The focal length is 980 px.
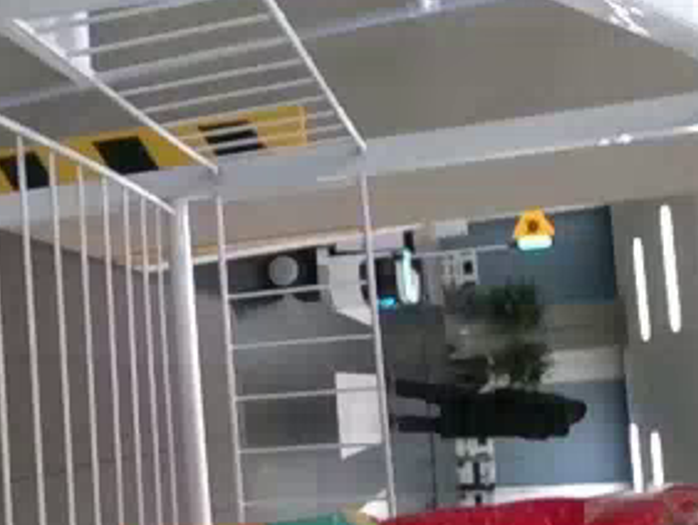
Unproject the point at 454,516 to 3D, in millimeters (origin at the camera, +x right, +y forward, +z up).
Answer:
(41, 387, -100)

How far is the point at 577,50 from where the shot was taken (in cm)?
150.9

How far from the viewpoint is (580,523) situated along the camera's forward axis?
1.273ft

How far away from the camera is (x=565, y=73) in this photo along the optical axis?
1.510 metres

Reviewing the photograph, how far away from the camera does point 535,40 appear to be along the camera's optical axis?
152.2 centimetres

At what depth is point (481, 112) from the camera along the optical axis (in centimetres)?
153.0

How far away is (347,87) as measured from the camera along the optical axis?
157.0 centimetres

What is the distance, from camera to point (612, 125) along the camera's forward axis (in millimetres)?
478

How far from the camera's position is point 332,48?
157.8cm

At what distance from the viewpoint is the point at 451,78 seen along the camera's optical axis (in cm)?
154.0
